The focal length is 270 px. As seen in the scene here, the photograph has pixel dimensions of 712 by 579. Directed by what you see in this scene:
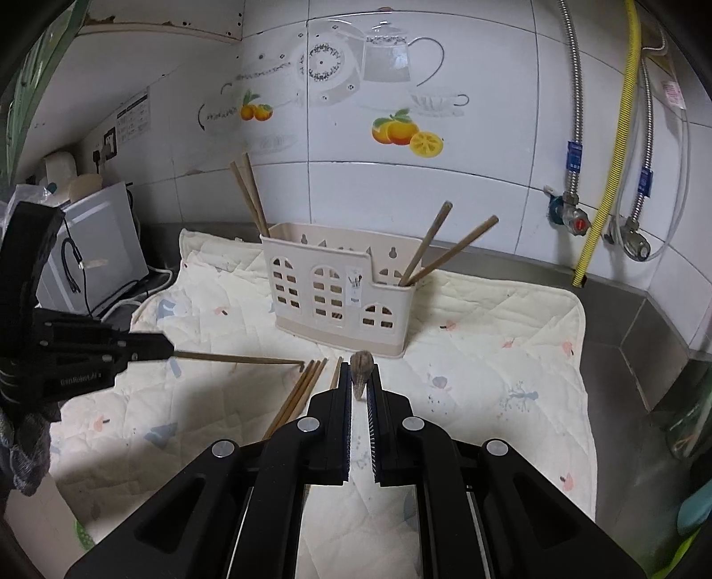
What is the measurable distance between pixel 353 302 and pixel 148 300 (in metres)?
0.394

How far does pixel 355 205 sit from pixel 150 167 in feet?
1.693

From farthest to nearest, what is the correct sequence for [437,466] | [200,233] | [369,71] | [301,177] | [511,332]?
1. [200,233]
2. [301,177]
3. [511,332]
4. [369,71]
5. [437,466]

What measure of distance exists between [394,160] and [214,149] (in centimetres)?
32.9

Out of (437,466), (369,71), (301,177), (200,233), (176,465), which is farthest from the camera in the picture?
(200,233)

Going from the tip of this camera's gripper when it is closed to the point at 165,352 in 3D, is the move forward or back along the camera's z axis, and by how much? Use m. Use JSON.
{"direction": "forward", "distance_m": 0.046}

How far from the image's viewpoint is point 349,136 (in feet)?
1.129

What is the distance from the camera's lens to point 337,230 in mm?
345

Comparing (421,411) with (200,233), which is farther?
(200,233)

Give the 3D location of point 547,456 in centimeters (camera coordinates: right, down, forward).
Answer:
(21.3, 17.0, 21.2)

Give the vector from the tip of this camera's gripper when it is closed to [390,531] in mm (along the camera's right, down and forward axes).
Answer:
(30, 160, 45)

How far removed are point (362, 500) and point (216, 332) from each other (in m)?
0.317

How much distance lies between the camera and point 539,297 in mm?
352

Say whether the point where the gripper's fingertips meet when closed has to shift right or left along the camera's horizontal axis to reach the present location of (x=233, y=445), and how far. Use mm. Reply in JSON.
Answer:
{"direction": "left", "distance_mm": 36}

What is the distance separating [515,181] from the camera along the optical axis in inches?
12.23

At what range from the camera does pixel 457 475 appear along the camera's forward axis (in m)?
0.056

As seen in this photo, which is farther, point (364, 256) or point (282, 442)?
point (364, 256)

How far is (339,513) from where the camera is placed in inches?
7.48

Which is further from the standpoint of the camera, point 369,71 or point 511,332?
point 511,332

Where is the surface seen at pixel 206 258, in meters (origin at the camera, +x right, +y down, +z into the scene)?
(-0.290, -0.088, 0.476)

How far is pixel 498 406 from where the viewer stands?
0.916ft

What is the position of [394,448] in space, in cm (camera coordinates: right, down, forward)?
(1.2, 4.3, 7.3)

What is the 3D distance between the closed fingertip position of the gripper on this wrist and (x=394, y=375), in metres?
0.213

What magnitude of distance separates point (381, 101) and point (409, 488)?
0.460 meters

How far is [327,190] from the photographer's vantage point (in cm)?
40.1

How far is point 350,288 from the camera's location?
1.015 ft

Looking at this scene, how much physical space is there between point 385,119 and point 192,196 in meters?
0.416
